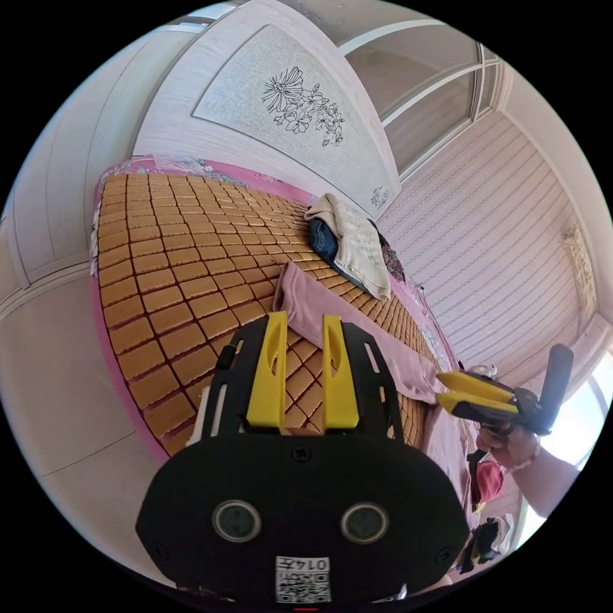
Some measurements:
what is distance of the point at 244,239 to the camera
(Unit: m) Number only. 0.291
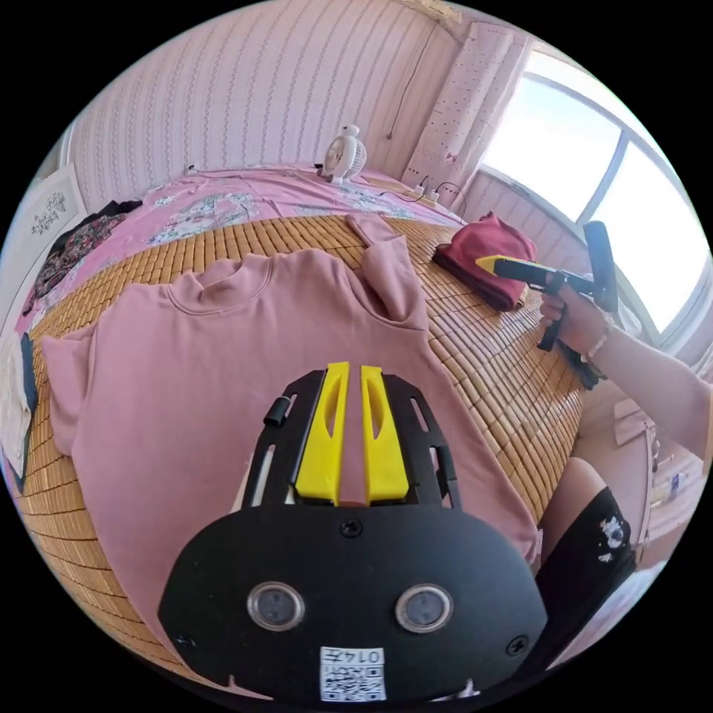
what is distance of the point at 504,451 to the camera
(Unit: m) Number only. 0.266
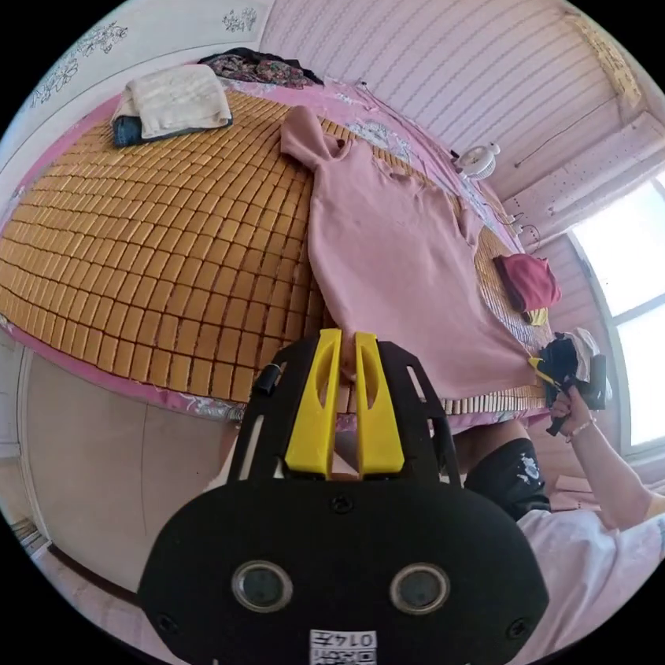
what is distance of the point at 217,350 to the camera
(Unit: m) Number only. 0.254
